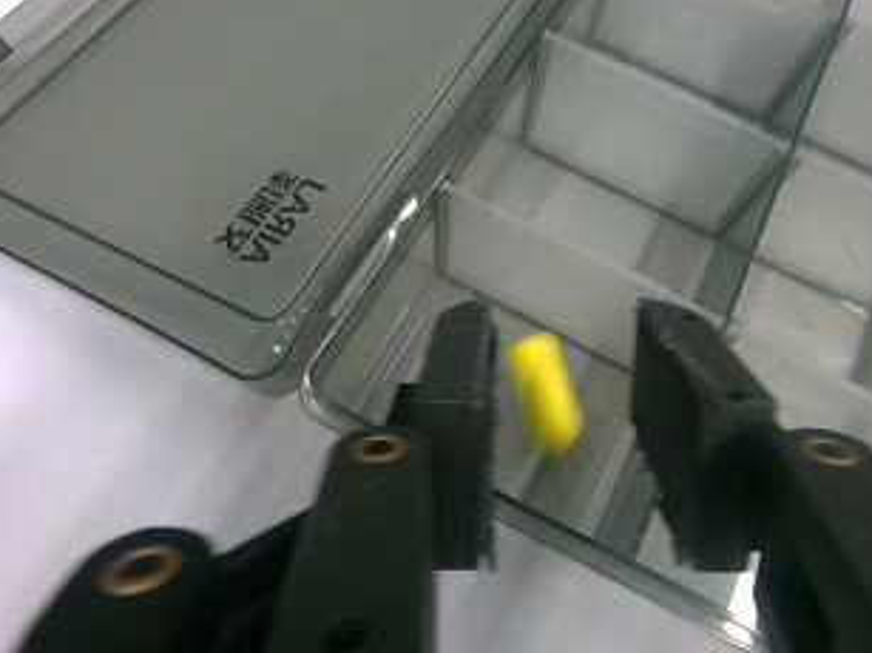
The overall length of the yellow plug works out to three centimetres.
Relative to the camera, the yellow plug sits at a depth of fourteen centimetres.
